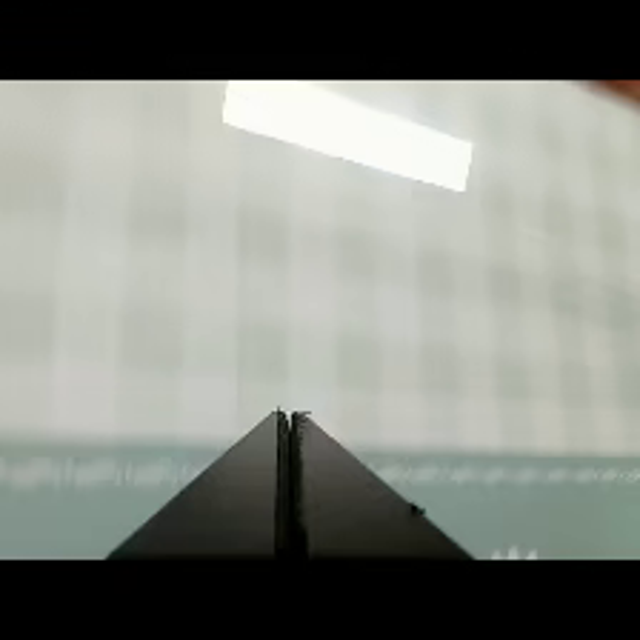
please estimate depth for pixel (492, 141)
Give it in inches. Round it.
roughly 23 inches
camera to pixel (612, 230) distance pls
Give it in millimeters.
roughly 657 millimeters
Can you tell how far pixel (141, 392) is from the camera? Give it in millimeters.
roughly 402 millimeters
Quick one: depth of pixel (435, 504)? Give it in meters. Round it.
roughly 0.50 meters
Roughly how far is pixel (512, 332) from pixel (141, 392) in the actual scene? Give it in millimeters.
roughly 316 millimeters
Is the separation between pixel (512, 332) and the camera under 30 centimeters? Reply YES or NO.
NO
